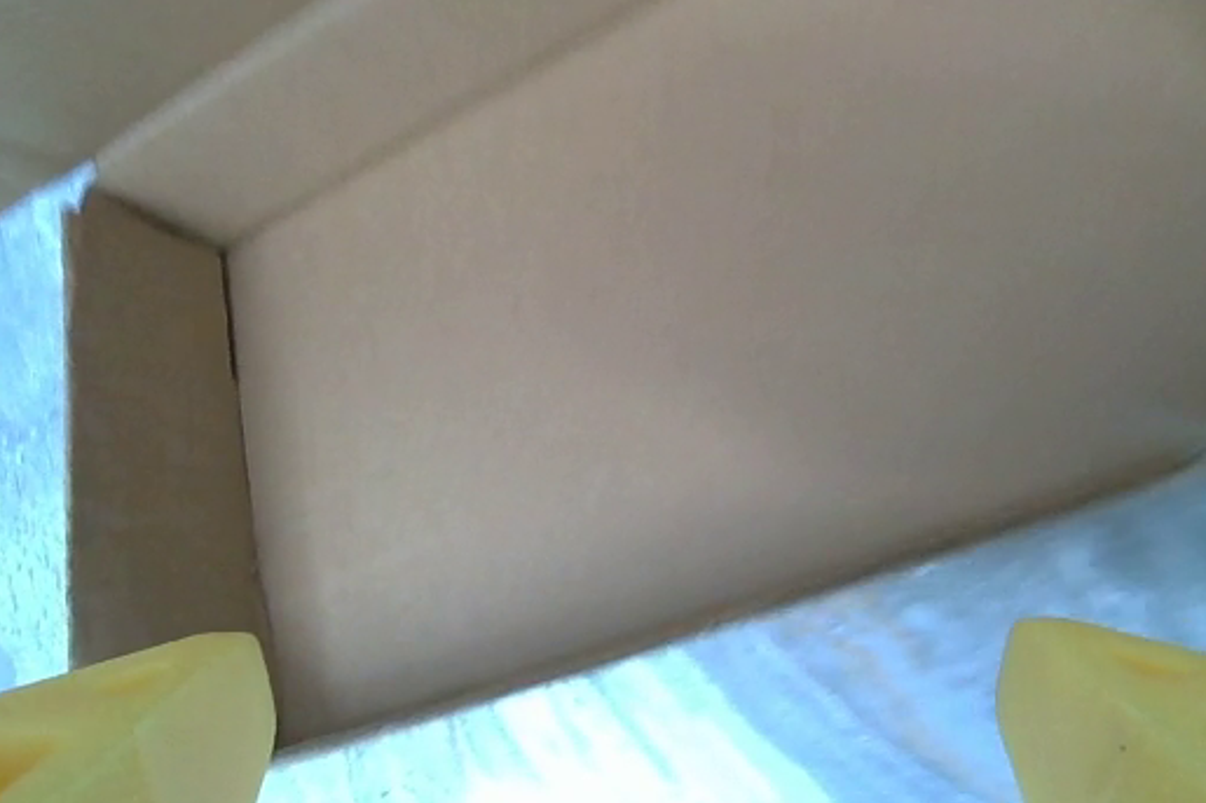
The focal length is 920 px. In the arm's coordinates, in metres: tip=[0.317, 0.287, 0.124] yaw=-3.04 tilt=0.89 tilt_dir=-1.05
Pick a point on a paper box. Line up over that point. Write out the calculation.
Paper box: pixel (841, 165)
Going straight down, the gripper lands at: (872, 660)
Gap right in the image ≈ 0.005 m (measured parallel to the ground, though from here the point appears left of the landing spot)
Gap up in the image ≈ 0.110 m
Image right, in the arm's axes = (cos(yaw), sin(yaw)) = (cos(-3.04), sin(-3.04)) = (-0.995, -0.101)
Image up, in the arm's axes = (-sin(yaw), cos(yaw)) = (0.101, -0.995)
Move = gap right * image right + gap up * image up = 0.005 * (-0.995, -0.101) + 0.110 * (0.101, -0.995) = (0.006, -0.110) m
Target = tip + move = (0.317, 0.287) + (0.006, -0.110) = (0.323, 0.177) m
Length of the move = sqrt(0.006^2 + (-0.110)^2) = 0.110 m
Lined up already (within 0.02 m)? 0.110 >= 0.02, so no
